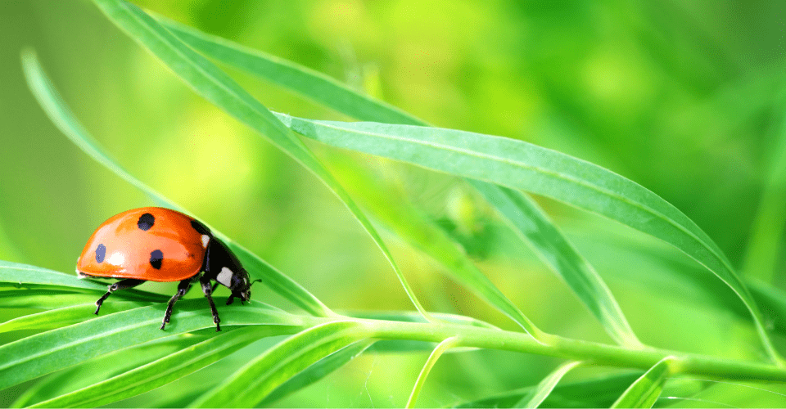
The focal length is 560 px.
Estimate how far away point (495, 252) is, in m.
0.032
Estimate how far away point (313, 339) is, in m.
0.019
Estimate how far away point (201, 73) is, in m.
0.019
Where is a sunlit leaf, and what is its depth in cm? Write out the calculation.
Position in the image: (110, 164)
Edge pixels: (22, 65), (324, 316)
Apparent span = √((324 - 22)² + (316 - 65)²) = 393 px
True span ≈ 1.7 cm
Depth = focal length · true span / apparent span = 560 · 1.7 / 393 = 2.4 cm
